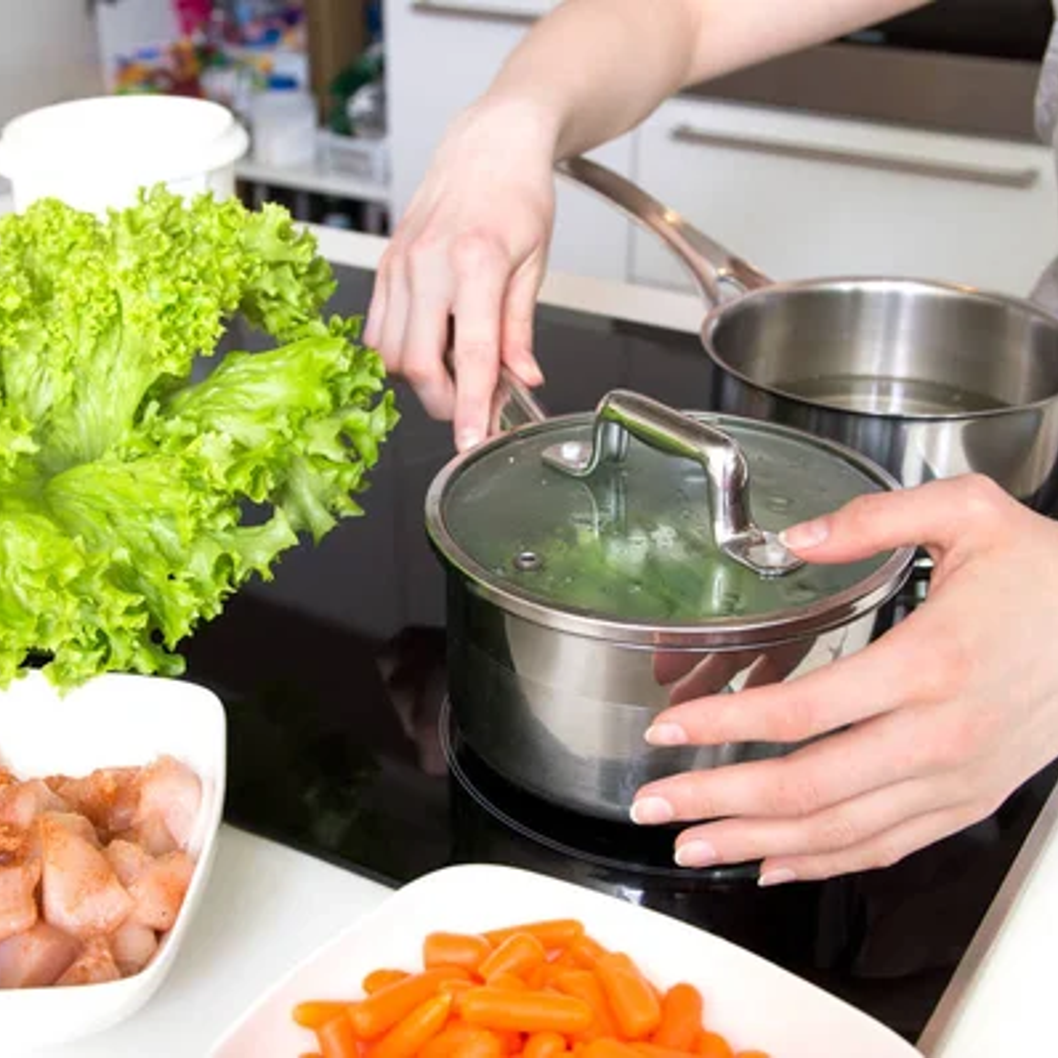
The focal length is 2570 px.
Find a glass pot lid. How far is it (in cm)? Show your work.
Position in the image: (657, 527)
Edge pixels: (429, 506), (913, 554)
Size in the image = sqrt((913 - 429)**2 + (554 - 506)**2) = 486 px
Physical size ~ 17.3 cm
Distance = focal length * physical size / size in the image = 2570 * 17.3 / 486 = 91.5 cm
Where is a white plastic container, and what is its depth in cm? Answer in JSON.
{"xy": [120, 150], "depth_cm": 132.1}
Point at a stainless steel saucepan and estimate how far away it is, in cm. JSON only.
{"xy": [878, 360], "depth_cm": 117.6}
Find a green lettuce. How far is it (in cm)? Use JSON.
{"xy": [81, 423], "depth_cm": 98.5}
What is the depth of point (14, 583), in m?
0.914
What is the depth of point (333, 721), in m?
0.990
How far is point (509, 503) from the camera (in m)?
0.942
